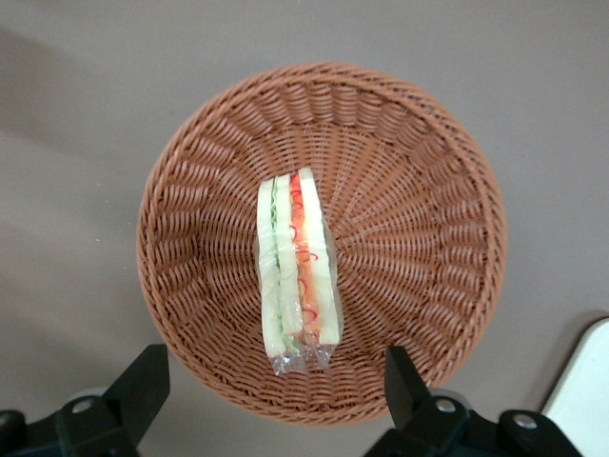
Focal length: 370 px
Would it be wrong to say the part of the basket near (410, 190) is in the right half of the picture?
no
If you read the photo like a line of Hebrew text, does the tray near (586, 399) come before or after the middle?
before
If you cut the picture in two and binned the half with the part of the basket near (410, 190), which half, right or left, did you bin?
right
